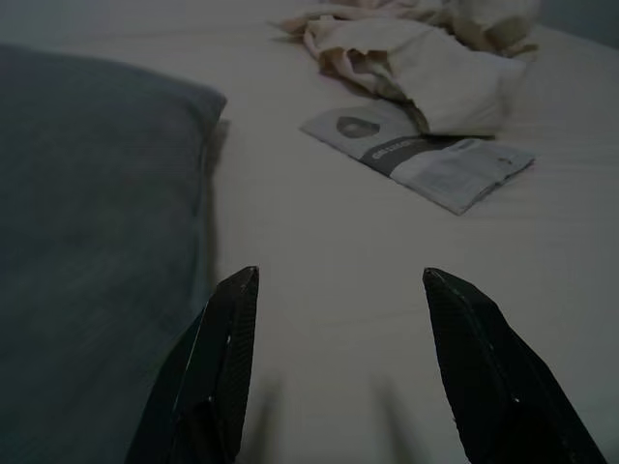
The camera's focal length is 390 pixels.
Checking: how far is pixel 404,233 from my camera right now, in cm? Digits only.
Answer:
31.6
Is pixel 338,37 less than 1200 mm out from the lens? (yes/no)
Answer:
yes
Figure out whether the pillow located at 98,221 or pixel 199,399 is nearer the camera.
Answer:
pixel 199,399
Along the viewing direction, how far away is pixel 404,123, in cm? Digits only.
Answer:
46.5
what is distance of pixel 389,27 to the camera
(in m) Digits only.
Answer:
0.520
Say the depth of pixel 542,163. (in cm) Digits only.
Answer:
40.6
